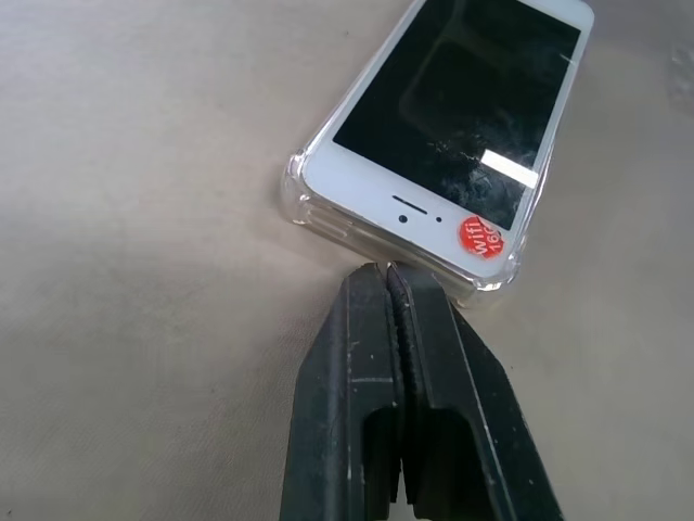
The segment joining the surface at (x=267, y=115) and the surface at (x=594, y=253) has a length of 10.2cm.
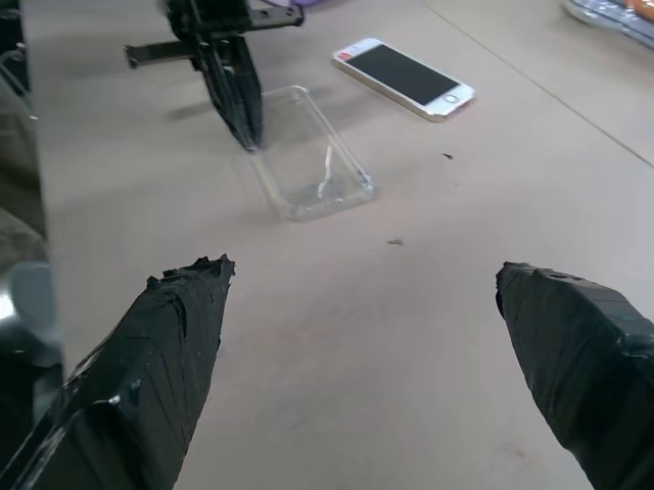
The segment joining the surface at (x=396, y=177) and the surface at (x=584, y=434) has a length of 20.9cm.
